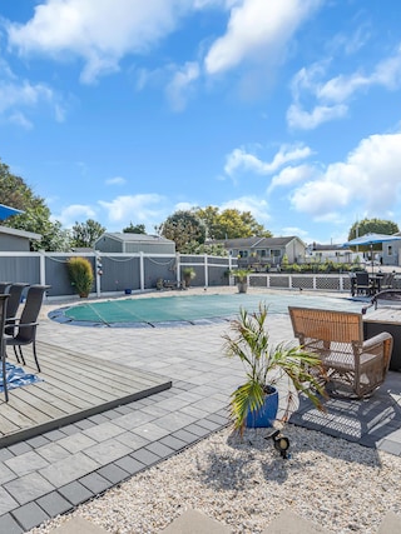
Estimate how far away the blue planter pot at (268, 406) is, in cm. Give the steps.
Edges: (272, 386), (256, 428)
Physical span ≈ 35.7 cm
Span in pixels = √((272 - 256)² + (428 - 386)²) = 45 px
Focal length ≈ 360 px
Depth = focal length × physical span / span in pixels = 360 × 35.7 / 45 = 285.6 cm
